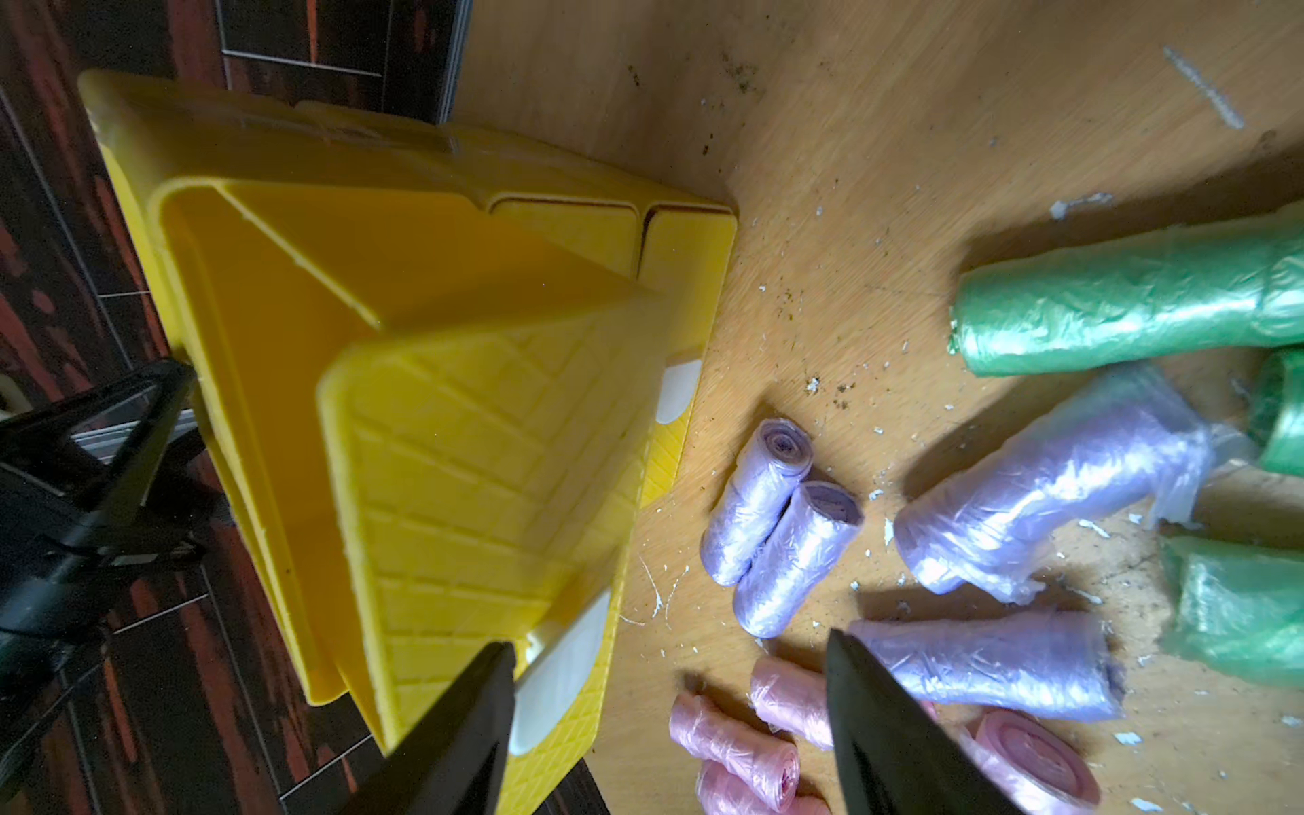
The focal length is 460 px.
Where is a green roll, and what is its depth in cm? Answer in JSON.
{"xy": [1175, 290], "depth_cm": 13.3}
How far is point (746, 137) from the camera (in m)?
0.24
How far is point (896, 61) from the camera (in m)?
0.19
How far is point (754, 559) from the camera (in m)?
0.27
